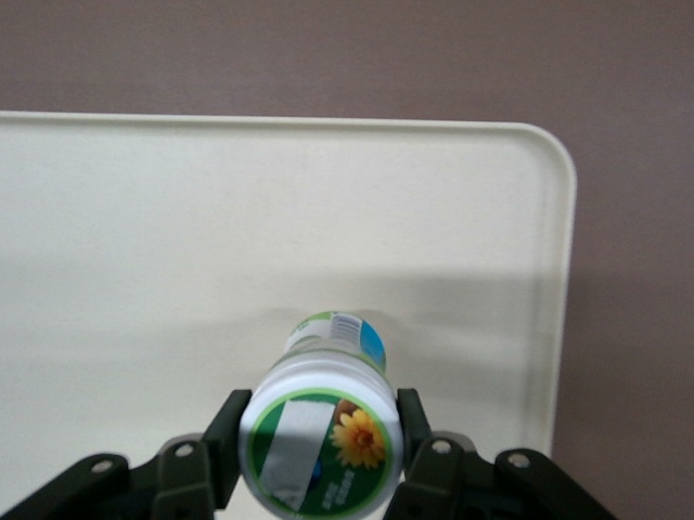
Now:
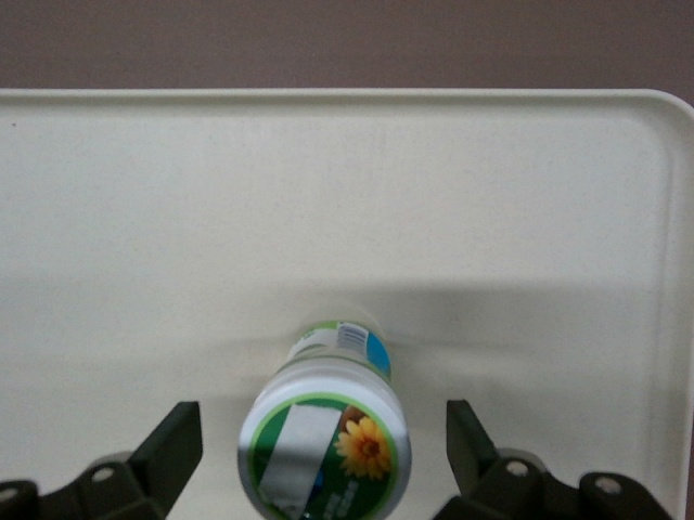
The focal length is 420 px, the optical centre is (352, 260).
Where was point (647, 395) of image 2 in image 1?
[525, 375]
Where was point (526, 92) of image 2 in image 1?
[424, 122]
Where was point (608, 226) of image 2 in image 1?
[494, 235]
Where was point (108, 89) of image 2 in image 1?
[70, 110]
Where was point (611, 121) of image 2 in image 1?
[496, 147]
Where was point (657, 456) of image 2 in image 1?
[532, 424]
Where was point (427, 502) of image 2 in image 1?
hidden
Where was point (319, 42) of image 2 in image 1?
[251, 74]
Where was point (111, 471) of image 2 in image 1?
on the gripper
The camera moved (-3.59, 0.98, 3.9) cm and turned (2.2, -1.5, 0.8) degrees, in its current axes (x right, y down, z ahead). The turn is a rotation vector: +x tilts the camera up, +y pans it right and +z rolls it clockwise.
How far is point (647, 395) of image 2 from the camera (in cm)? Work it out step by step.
Same point in image 1: (525, 375)
Lens distortion: small
With the camera's turn undone = (525, 375) rotated by (-2.2, 1.5, -0.8) degrees = (542, 391)
Disparity in x = 542 - 647 = -105 px
Pixels from centre = 542 - 352 = 190 px
Depth = (focal length * move right - pixels from centre * move ahead) / disparity = (420 * (-3.59) - 190 * 3.9) / (-105) = (-1507.8 - 741) / (-105) = -2248.8 / (-105) = 21.4 cm
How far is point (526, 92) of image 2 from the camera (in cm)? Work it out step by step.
Same point in image 1: (424, 122)
Lens distortion: small
With the camera's turn undone = (424, 122) rotated by (-2.2, 1.5, -0.8) degrees = (433, 138)
Disparity in x = 433 - 526 = -93 px
Pixels from centre = 433 - 352 = 81 px
Depth = (focal length * move right - pixels from centre * move ahead) / disparity = (420 * (-3.59) - 81 * 3.9) / (-93) = (-1507.8 - 315.9) / (-93) = -1823.7 / (-93) = 19.6 cm
